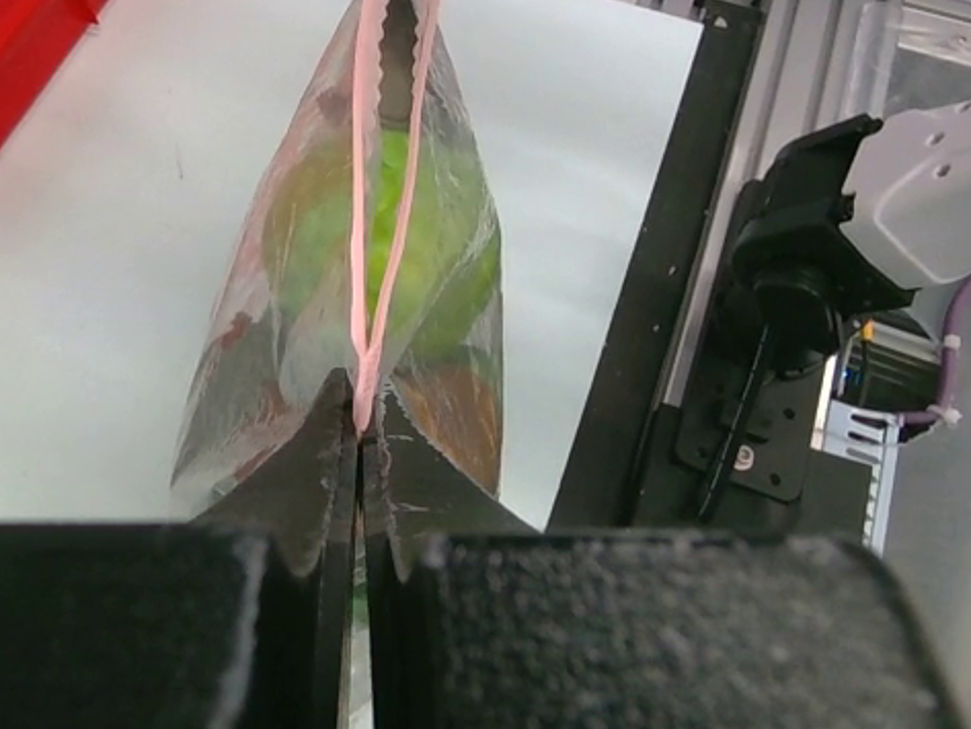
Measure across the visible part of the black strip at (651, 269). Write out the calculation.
Real size ≈ 4.0 cm
Opposite edges: (631, 263), (690, 281)
Size in pixels = √((690 − 631)² + (281 − 263)²) = 62 px
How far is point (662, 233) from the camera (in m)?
0.530
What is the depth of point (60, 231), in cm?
53.7
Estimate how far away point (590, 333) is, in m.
0.496
